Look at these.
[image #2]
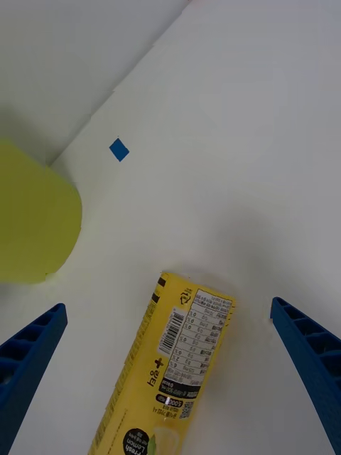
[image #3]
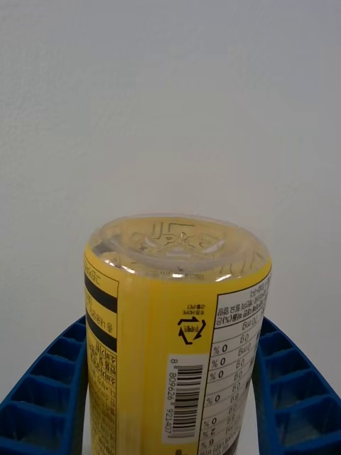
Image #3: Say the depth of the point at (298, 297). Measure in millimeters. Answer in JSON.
{"answer_mm": 216}
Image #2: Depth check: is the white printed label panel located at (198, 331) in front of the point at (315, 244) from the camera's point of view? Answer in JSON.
{"answer": true}
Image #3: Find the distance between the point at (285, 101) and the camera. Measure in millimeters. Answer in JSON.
{"answer_mm": 179}
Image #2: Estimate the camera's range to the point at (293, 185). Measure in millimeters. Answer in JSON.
{"answer_mm": 244}
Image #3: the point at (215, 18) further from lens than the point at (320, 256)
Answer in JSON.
{"answer": false}
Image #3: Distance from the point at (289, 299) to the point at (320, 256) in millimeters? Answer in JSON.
{"answer_mm": 40}
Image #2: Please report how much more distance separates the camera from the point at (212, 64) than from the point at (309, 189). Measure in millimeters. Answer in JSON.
{"answer_mm": 105}
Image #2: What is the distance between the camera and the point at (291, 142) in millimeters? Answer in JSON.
{"answer_mm": 258}
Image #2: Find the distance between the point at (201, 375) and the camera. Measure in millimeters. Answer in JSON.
{"answer_mm": 194}
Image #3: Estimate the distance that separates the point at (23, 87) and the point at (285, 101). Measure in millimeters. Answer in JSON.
{"answer_mm": 171}
